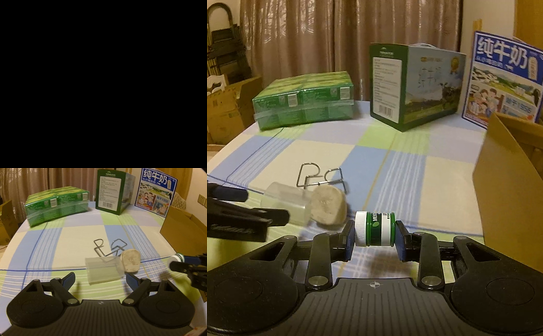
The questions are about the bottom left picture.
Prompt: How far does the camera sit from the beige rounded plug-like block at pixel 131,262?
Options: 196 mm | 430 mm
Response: 196 mm

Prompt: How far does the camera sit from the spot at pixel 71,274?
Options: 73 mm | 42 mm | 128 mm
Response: 128 mm

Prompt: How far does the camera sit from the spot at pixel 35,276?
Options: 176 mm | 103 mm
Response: 176 mm

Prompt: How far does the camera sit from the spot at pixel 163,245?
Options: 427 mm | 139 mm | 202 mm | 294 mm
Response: 294 mm

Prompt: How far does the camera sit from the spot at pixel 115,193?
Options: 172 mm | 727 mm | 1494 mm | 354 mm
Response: 354 mm

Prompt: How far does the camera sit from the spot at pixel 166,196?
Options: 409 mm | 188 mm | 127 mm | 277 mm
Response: 409 mm

